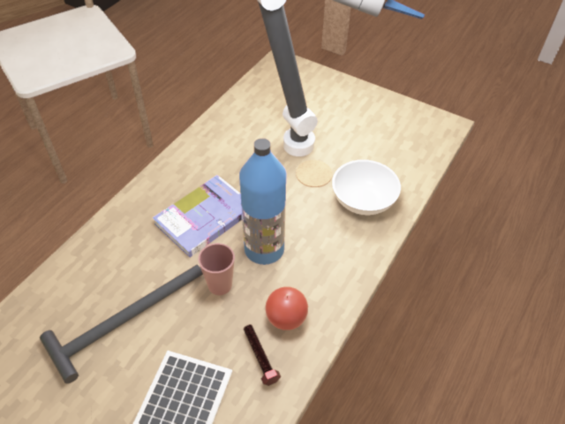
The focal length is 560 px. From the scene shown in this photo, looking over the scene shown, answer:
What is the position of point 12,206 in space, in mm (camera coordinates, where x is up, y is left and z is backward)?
(22, 1048, -2183)

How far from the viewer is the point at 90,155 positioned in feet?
7.751

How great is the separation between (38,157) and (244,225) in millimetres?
1570

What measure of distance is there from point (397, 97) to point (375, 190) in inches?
14.28

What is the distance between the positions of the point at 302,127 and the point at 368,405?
0.895 metres

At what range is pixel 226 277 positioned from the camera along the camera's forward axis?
1.096 m

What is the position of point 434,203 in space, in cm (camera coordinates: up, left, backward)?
(3.3, -60.0, -221.8)

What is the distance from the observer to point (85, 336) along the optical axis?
105.9cm

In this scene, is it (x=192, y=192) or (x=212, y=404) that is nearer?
(x=212, y=404)

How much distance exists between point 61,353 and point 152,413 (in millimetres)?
211

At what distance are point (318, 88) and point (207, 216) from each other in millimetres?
552

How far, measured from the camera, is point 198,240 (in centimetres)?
120.8

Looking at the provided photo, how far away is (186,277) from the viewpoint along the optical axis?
3.762ft

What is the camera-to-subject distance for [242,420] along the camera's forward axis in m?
0.987

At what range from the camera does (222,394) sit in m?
1.005

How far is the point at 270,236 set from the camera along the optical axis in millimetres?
1124

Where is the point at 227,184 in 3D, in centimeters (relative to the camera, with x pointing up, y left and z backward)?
(6.5, 12.9, -131.3)

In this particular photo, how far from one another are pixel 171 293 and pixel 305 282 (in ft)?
0.905

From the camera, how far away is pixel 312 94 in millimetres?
1562

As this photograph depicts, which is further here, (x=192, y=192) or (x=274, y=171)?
(x=192, y=192)
